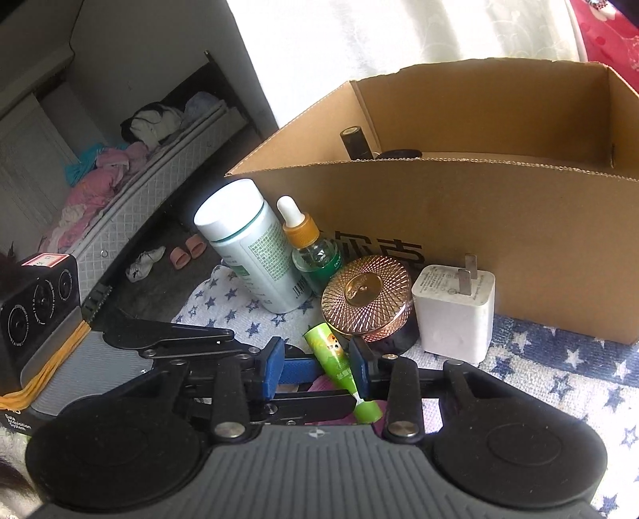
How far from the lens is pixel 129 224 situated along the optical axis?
1.50 metres

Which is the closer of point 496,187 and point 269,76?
point 496,187

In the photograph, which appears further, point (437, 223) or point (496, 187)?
point (437, 223)

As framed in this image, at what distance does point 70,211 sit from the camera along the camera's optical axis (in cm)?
154.3

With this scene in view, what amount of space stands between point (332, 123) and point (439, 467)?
31.8cm

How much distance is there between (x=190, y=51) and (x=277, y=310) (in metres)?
2.46

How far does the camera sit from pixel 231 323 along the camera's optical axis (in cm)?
26.9

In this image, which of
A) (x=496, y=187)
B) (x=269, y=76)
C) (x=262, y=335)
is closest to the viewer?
(x=496, y=187)

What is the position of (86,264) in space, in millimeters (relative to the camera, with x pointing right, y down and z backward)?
(-1289, -41, -1306)

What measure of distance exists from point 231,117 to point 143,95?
4.184 ft

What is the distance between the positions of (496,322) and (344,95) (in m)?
0.28

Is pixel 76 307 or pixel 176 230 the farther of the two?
pixel 176 230

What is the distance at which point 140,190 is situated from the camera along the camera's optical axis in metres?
1.51

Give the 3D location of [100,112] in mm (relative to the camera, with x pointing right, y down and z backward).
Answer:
(-2680, -1979, -2566)

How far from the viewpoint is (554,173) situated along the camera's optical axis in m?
0.08

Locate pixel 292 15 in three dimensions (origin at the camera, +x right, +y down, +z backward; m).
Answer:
(-0.043, -0.450, -0.378)

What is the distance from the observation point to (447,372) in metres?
0.08

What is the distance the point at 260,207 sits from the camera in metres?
0.19

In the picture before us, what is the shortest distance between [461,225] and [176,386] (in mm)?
132

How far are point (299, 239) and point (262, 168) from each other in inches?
3.83

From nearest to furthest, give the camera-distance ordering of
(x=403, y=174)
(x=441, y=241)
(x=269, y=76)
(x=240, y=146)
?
(x=403, y=174)
(x=441, y=241)
(x=269, y=76)
(x=240, y=146)

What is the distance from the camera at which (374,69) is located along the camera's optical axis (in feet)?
1.72

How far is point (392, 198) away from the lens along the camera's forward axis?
143mm
